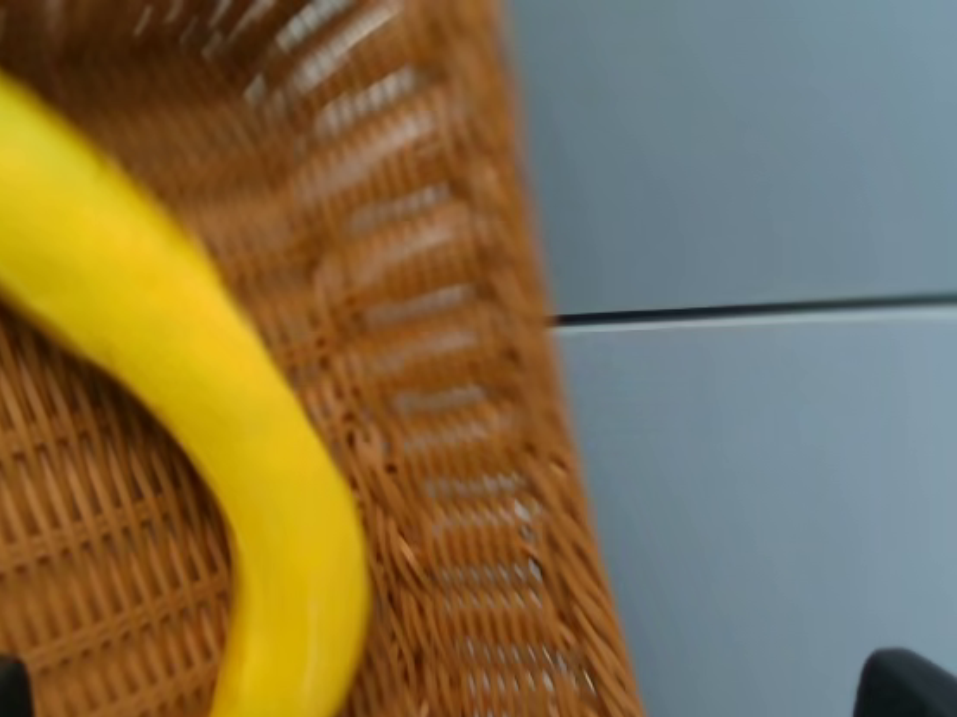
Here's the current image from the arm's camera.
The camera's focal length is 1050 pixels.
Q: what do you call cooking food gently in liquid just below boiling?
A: simmering
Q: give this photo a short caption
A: banana in a wicker basket
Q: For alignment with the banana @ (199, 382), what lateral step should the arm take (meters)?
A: 0.047 to the left
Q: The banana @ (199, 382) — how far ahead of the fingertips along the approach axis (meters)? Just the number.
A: 0.130
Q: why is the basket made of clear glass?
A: it isn't glass, it's a brown woven wicker-style basket.
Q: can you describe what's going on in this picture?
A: a yellow banana is lying in a brown woven basket, seen from above and a bit blurry. the basket sits on a plain grayish surface with a dark seam running across it. dark gripper tips poke in at the bottom corners.
